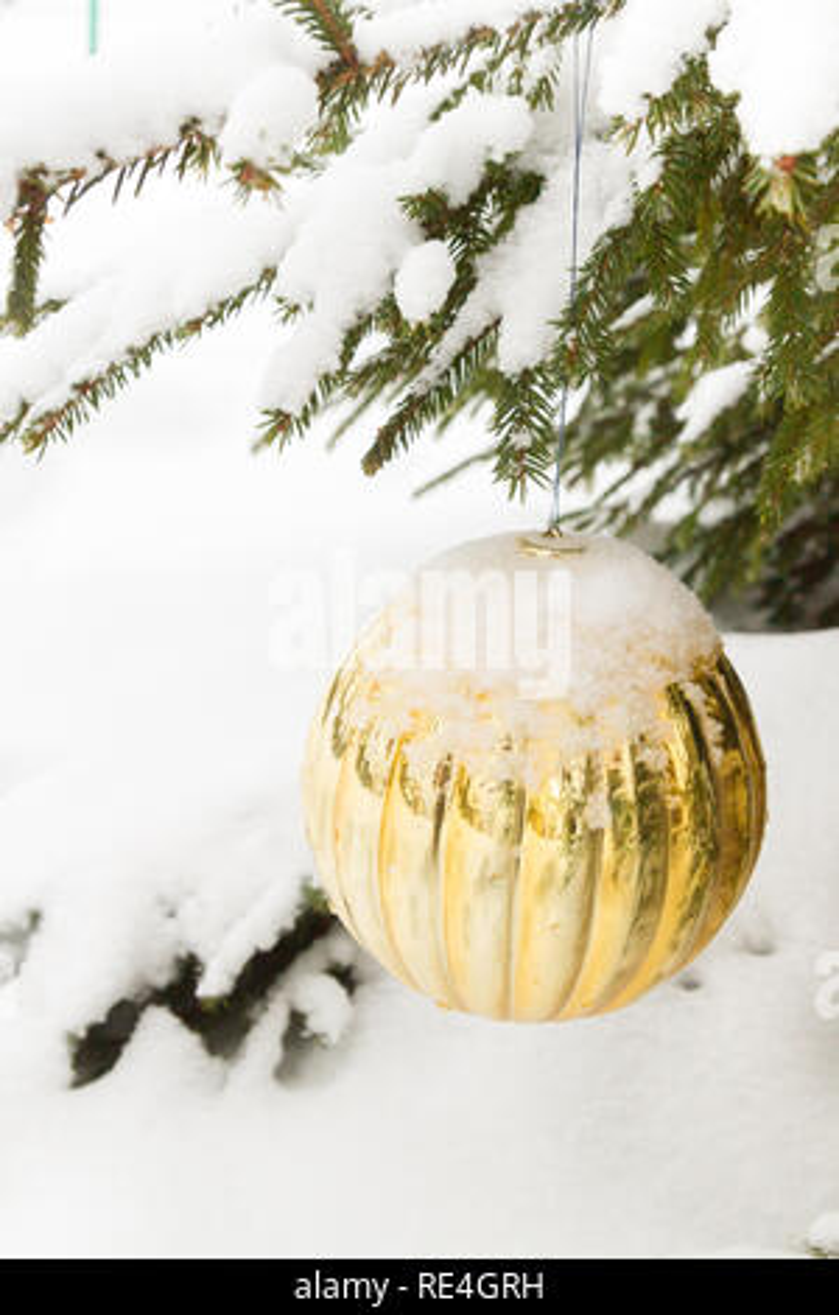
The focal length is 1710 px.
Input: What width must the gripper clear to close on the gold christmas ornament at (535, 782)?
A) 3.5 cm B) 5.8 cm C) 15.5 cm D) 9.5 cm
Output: D)
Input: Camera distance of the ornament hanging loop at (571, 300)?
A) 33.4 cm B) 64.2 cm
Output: A)
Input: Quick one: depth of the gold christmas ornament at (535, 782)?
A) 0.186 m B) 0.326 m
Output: B)
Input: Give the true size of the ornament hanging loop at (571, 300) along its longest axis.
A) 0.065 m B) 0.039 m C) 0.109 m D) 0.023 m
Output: C)
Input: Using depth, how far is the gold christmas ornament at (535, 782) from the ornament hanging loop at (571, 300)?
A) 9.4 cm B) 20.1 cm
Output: A)
